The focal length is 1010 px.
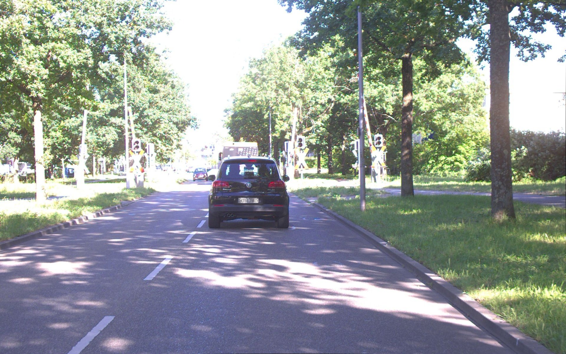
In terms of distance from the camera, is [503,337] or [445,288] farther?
[445,288]

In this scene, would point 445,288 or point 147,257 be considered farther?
point 147,257

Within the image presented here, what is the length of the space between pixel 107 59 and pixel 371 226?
1733 cm

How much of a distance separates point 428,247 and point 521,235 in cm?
212

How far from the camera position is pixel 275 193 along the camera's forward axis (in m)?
21.9

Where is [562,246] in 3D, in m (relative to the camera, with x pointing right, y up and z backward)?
(4.28, -1.11, -15.35)

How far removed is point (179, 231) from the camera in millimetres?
22071

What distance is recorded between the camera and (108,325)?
30.9ft

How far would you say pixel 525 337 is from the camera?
8.38m

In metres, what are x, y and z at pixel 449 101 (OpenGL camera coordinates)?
(11.93, 5.06, -71.71)

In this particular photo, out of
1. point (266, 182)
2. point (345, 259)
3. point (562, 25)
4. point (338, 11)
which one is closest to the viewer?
point (345, 259)

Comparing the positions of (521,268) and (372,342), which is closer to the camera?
(372,342)

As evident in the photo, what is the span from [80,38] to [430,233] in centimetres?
2086

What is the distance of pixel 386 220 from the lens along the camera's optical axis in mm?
22574

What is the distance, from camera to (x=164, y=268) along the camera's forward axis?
47.2ft

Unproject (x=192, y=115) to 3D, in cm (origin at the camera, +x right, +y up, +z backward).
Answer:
(-658, 427, -7474)

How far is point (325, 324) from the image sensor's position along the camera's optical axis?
9567mm

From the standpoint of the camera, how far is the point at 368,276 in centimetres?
1357

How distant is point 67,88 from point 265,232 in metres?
16.9

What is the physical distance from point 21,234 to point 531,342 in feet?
48.5

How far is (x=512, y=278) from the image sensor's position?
11.5m

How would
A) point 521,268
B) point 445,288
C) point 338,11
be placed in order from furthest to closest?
point 338,11 > point 521,268 > point 445,288

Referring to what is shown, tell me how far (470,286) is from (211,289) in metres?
3.10
